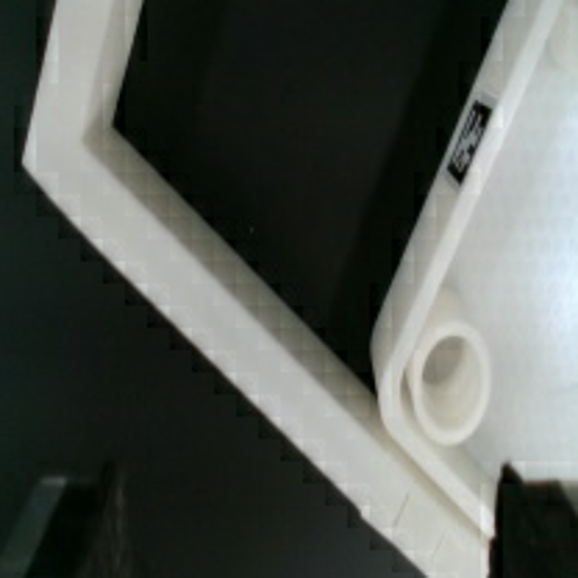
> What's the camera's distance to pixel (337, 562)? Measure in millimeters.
243
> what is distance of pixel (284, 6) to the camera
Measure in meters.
0.194
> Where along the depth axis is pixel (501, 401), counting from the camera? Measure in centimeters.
21.9
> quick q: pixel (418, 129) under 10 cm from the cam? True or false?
false
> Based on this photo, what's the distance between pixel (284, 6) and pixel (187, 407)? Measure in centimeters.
12.3
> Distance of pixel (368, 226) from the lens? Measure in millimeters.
209
